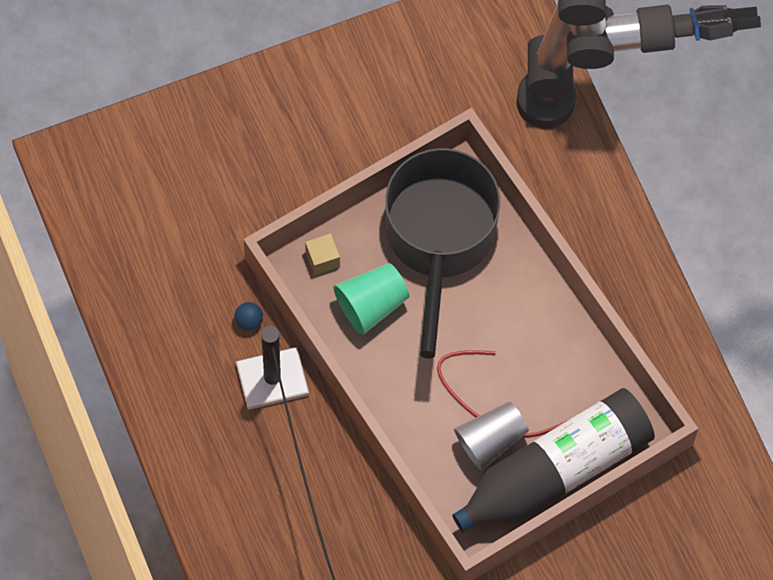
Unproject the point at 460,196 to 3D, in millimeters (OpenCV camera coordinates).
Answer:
(111, -140, 5024)

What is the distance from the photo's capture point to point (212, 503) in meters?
4.848

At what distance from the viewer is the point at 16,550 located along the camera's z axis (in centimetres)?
574.5

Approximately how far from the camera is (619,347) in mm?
4915

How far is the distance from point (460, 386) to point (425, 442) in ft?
0.333

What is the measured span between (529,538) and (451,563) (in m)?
0.117

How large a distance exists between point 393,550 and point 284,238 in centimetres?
50.2

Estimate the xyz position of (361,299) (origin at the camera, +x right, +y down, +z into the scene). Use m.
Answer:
(-0.036, 0.014, 4.879)

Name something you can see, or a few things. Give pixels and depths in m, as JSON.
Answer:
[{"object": "ball", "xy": [248, 316], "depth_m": 4.912}]

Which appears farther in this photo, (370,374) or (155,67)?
(155,67)

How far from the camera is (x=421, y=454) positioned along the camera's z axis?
4877 millimetres

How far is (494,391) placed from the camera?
193.50 inches

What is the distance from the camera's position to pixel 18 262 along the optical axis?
4555 millimetres

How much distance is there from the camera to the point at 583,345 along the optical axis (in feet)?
16.219

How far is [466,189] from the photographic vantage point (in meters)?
5.029

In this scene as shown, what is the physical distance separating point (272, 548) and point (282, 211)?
1.730 ft

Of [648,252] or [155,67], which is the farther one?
[155,67]
